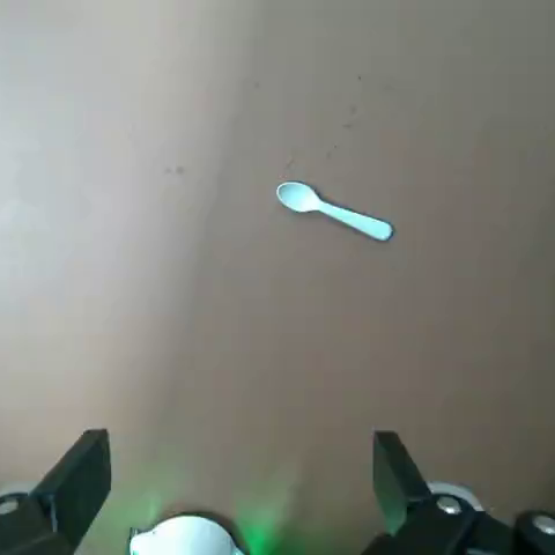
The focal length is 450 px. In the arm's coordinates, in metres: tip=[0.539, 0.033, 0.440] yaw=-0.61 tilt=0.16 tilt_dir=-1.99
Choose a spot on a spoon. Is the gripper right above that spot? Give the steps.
Spoon: at (295, 195)
Spot straight below the gripper: (253, 230)
Offset right in the picture ≈ 0.053 m
Offset up in the picture ≈ 0.042 m
Picture right, in the arm's axes = (cos(yaw), sin(yaw)) = (cos(-0.61), sin(-0.61)) = (0.820, -0.573)
Picture up, in the arm's axes = (-sin(yaw), cos(yaw)) = (0.573, 0.820)
Move = offset right × picture right + offset up × picture up = 0.053 × (0.820, -0.573) + 0.042 × (0.573, 0.820) = (0.068, 0.004) m
New position = tip + move = (0.539, 0.033) + (0.068, 0.004) = (0.607, 0.037) m
Distance to move = √(0.068² + 0.004²) = 0.068 m
Lined up (within 0.02 m)? 0.068 ≥ 0.02, so no
